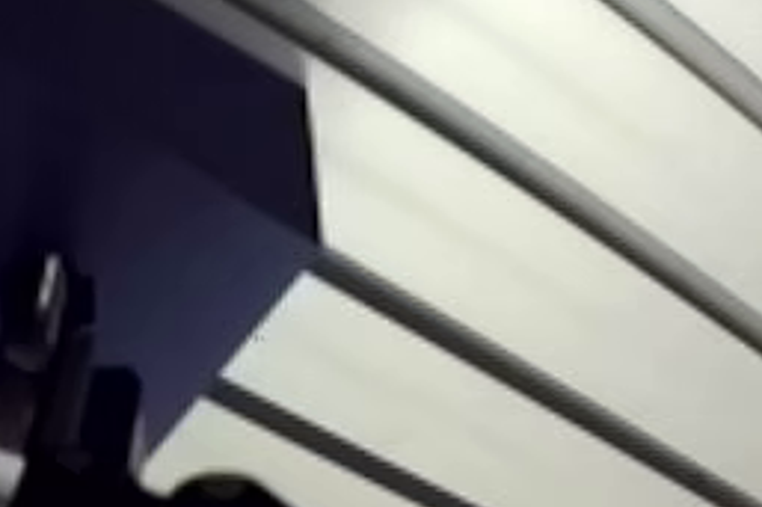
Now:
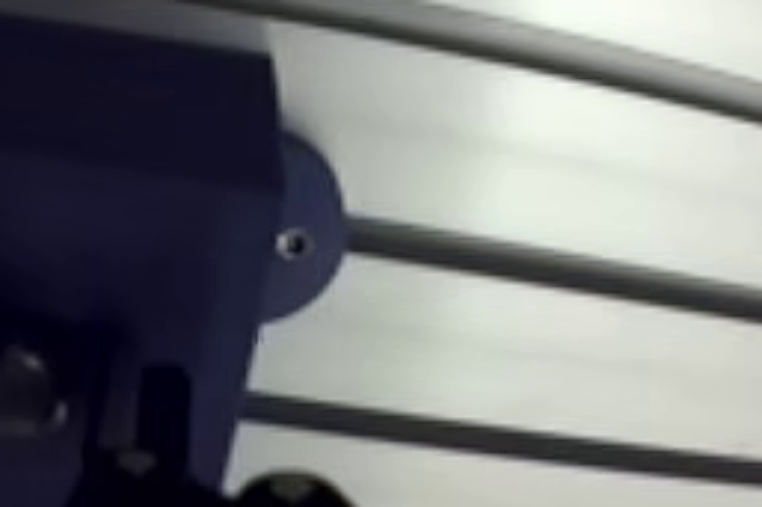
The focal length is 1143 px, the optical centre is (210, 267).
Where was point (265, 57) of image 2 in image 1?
[301, 89]
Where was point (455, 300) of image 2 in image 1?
[366, 334]
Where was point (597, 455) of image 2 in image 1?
[422, 493]
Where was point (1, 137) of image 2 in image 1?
[110, 108]
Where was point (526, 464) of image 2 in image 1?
[364, 482]
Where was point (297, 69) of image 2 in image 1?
[320, 107]
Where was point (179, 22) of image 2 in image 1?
[243, 32]
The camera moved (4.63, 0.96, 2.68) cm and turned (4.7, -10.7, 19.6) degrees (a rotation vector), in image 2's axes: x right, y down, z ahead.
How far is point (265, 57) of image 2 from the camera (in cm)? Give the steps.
In image 1: (301, 89)
Lens distortion: small
Without the rotation = (301, 89) rotated by (-4.7, 10.7, -19.6) degrees = (464, 122)
Parallax in x = 464 - 265 = 199 px
Pixels from centre = 464 - 210 = 254 px
Depth = (focal length · move right - pixels from centre · move ahead) / parallax = (1143 · 4.63 - 254 · 2.68) / 199 = (5292.09 - 680.72) / 199 = 4611.37 / 199 = 23.2 cm
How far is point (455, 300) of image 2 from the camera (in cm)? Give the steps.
In image 1: (366, 334)
Lens distortion: small
Without the rotation = (366, 334) rotated by (-4.7, 10.7, -19.6) degrees = (620, 335)
Parallax in x = 620 - 455 = 165 px
Pixels from centre = 620 - 210 = 410 px
Depth = (focal length · move right - pixels from centre · move ahead) / parallax = (1143 · 4.63 - 410 · 2.68) / 165 = (5292.09 - 1098.8) / 165 = 4193.29 / 165 = 25.4 cm
